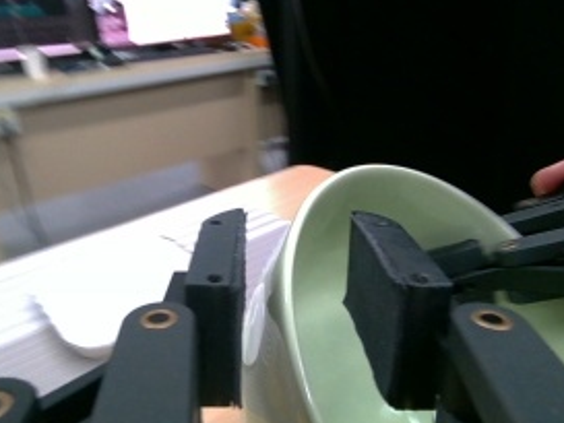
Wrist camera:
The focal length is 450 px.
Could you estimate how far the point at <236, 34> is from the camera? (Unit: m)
2.04
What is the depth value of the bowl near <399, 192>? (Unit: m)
0.18
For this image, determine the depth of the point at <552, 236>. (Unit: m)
0.15
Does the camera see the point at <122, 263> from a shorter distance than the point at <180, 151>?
Yes.
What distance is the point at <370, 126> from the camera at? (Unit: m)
1.53
